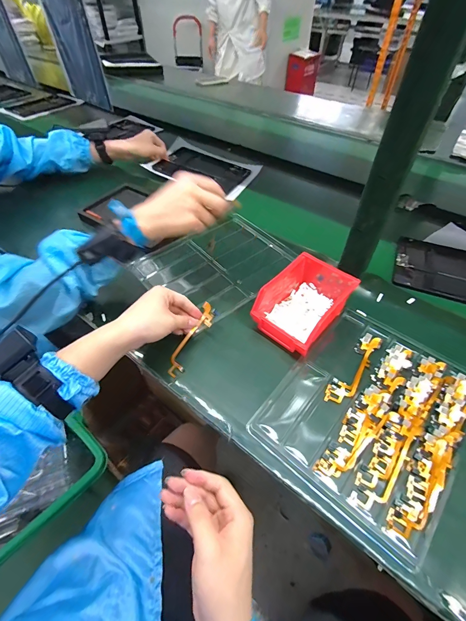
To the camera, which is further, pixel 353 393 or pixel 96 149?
pixel 96 149

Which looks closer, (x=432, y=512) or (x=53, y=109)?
(x=432, y=512)

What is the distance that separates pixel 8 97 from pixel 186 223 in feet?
5.280

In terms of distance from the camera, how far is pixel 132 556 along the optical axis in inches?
17.09

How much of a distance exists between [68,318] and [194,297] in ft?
0.694

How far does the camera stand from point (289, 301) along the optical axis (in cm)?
52.3

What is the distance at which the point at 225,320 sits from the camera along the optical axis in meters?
0.517

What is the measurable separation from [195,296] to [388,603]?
589mm

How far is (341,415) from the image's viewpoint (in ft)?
1.310

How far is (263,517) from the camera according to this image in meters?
0.987

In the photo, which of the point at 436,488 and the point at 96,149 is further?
the point at 96,149

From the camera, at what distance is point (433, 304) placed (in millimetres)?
522

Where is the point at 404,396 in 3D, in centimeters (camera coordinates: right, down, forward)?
(23.5, 11.8, 41.1)

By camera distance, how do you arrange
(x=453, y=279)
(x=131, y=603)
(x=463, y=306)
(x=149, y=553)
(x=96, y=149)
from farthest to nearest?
(x=96, y=149) → (x=453, y=279) → (x=463, y=306) → (x=149, y=553) → (x=131, y=603)

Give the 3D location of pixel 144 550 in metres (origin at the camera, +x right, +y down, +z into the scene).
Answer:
(-0.130, 0.353, 0.441)

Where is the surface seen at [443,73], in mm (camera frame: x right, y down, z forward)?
(234, -264, 334)

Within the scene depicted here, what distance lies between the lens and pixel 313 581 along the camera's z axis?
841 mm

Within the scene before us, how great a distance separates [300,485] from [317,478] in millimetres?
21

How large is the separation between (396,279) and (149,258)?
0.484 m

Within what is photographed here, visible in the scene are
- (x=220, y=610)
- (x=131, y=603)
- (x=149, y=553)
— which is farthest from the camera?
(x=149, y=553)

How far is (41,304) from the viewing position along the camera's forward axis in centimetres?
46.4

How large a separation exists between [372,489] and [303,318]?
0.816 ft

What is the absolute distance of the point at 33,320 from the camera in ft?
1.579
